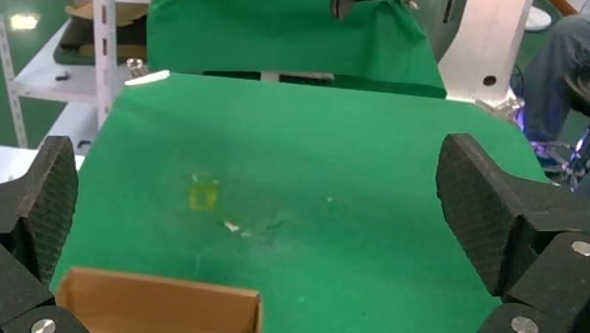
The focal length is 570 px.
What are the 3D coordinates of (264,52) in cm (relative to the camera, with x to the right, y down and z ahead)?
(-7.6, -28.0, 138.4)

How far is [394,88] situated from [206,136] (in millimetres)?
722

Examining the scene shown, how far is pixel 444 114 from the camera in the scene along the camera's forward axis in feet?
2.898

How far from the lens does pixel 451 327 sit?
0.585 metres

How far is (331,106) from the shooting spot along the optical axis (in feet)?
2.836

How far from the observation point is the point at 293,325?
1.830ft

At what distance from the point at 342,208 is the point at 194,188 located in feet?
0.582

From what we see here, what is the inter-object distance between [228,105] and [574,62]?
162.3 centimetres

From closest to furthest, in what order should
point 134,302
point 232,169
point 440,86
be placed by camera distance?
point 134,302
point 232,169
point 440,86

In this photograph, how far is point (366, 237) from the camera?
0.664m

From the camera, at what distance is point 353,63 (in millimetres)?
1412

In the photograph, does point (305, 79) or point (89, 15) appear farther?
point (89, 15)

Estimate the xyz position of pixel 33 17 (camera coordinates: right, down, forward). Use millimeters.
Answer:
(-1342, -763, 2722)

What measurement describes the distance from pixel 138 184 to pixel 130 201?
0.032 meters

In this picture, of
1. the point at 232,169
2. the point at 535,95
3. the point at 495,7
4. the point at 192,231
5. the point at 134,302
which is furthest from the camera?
the point at 535,95

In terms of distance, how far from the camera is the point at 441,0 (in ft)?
6.321

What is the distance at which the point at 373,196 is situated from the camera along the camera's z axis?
28.28 inches

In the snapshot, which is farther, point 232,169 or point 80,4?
point 80,4

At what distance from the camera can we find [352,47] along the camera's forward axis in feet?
4.548

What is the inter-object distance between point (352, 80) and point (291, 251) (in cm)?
86.3

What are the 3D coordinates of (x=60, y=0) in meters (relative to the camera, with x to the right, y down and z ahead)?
(-1.265, -0.897, 2.880)

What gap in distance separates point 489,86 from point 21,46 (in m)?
2.007

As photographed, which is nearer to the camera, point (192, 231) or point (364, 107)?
point (192, 231)
